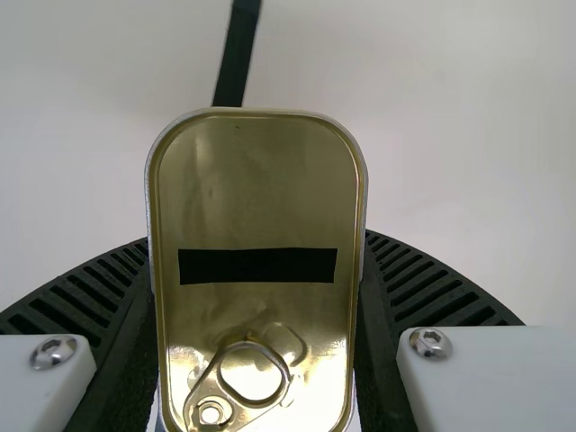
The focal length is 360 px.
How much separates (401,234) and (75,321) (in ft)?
0.729

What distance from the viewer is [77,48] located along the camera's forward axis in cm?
22.3

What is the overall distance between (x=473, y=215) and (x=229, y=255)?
0.230 metres

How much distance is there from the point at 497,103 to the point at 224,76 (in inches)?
7.78

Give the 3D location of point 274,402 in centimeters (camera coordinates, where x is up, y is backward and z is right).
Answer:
(-5.0, -9.3, -0.4)

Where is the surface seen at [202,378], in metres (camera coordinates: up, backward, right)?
(-0.043, -0.092, -0.022)

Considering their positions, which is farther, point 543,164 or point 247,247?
point 543,164

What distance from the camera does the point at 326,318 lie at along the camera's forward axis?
9.4 cm

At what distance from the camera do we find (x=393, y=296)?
85 millimetres

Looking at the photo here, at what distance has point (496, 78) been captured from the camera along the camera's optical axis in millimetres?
256

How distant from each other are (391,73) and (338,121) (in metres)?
0.051

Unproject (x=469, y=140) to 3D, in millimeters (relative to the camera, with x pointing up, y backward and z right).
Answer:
(55, -257, 132)

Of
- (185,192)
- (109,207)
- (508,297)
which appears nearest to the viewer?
(185,192)

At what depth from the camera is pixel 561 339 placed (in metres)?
0.062

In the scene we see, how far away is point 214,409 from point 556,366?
0.250 feet

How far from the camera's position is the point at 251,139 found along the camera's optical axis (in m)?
0.087

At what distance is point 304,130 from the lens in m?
0.088

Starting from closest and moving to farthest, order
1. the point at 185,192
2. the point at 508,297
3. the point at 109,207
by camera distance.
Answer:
the point at 185,192, the point at 109,207, the point at 508,297

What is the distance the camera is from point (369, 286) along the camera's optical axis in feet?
0.293

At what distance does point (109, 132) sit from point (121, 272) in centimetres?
16.9

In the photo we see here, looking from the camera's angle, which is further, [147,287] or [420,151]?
[420,151]

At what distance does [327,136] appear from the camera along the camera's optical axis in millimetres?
89
